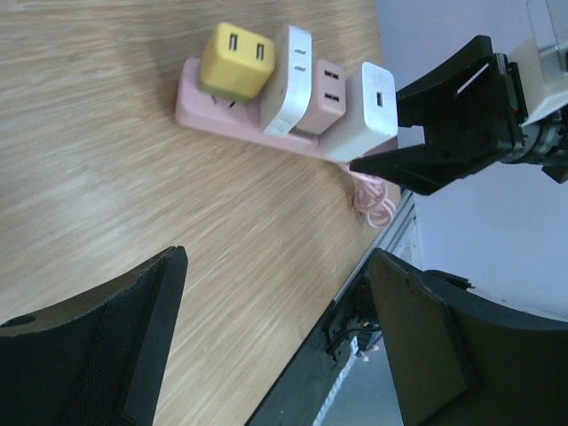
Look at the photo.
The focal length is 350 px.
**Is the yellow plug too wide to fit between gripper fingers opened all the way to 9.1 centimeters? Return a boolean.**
false

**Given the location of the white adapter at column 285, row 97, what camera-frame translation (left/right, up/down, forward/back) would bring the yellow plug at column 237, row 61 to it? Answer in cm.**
2.9 centimeters right, 2.1 centimeters down, 0.2 centimeters forward

